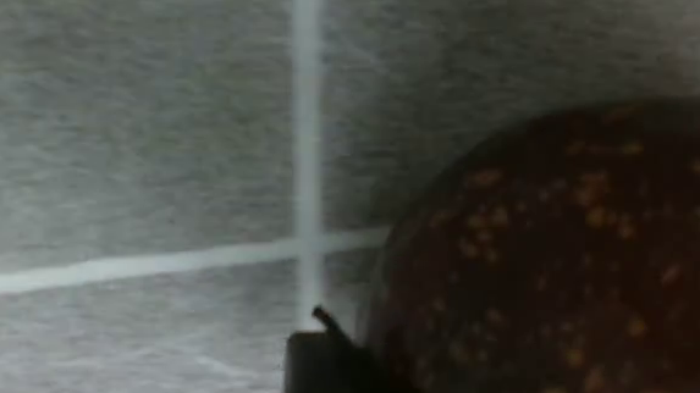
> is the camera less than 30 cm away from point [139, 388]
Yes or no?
yes
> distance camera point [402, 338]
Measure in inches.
~4.1 in
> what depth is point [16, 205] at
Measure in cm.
~11.8 cm
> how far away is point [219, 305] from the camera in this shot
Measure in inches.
~5.1 in
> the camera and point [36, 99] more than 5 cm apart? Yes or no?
yes
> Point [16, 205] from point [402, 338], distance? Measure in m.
~0.045 m
